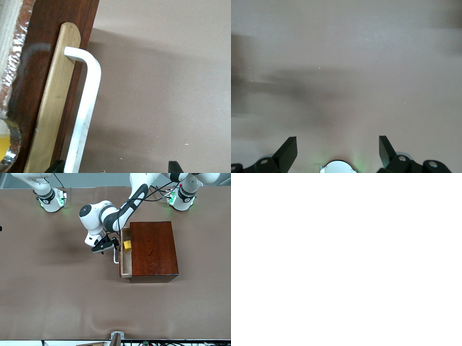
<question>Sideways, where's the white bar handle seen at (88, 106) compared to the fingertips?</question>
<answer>left by 0.019 meters</answer>
